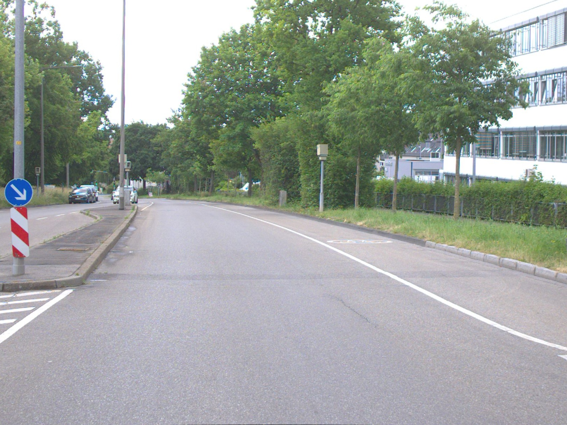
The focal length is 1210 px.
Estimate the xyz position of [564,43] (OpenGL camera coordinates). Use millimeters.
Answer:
(18268, 10918, -79221)

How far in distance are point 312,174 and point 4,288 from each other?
130 feet

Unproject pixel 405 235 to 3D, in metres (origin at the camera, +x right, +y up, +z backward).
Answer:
(3.13, -0.59, -31.26)

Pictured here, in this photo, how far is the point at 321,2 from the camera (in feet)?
182

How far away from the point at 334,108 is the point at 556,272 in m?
30.3

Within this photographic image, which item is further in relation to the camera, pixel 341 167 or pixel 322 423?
pixel 341 167

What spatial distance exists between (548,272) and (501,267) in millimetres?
2407

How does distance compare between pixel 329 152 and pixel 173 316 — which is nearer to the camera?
pixel 173 316

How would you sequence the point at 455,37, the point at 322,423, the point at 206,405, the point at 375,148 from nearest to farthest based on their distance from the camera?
the point at 322,423
the point at 206,405
the point at 455,37
the point at 375,148

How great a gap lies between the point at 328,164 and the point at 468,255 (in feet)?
101

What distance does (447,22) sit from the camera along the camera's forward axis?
33026 millimetres

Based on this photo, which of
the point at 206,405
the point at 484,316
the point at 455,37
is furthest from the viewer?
the point at 455,37

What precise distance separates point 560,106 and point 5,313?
69602mm

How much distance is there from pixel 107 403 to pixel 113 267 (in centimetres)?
1300

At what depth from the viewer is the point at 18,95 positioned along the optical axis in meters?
76.3

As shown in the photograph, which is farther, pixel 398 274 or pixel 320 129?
pixel 320 129

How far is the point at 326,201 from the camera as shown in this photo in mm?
54597

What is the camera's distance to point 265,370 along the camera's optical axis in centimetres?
1024

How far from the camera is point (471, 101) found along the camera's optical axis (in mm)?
33098

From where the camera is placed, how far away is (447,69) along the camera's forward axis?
108 ft

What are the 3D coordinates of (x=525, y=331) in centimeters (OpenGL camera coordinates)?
(259, -126, -1302)

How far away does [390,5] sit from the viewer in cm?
5501

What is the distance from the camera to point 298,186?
6717cm
